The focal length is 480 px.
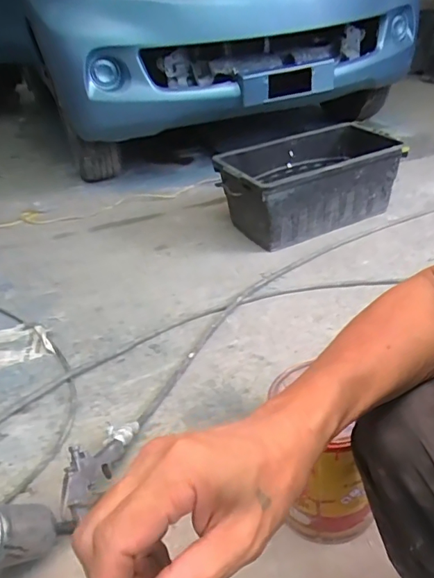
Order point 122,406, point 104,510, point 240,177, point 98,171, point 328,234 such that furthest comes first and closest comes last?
1. point 98,171
2. point 328,234
3. point 240,177
4. point 122,406
5. point 104,510

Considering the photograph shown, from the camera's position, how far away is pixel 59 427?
3.100ft

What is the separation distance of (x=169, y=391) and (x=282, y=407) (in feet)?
2.39

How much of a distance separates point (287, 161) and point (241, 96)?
317mm

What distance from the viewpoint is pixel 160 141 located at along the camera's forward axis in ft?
6.35

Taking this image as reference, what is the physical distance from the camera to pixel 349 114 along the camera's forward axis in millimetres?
1989

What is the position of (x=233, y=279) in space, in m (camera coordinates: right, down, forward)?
(0.051, -0.027, 1.351)

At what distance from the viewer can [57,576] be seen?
0.68m

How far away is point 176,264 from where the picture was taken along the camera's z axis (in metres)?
1.46

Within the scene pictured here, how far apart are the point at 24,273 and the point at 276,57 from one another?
1.01 meters

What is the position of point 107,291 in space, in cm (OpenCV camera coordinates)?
(-30.0, 0.7, 136.0)

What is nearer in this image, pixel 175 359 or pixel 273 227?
pixel 175 359

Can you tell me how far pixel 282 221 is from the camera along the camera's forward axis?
136.4 centimetres

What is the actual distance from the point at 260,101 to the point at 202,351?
970 millimetres

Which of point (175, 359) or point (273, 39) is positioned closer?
point (175, 359)

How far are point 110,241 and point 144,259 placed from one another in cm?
19.0

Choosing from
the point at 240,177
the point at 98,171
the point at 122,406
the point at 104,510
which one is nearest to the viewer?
the point at 104,510

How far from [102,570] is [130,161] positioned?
1.88m

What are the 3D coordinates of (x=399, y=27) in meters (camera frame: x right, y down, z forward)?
(0.671, -0.959, 1.700)

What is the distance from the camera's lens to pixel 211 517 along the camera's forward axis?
229 mm

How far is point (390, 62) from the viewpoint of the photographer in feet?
5.83

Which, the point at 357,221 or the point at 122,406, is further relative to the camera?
the point at 357,221

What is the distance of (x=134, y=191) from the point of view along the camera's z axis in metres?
1.88
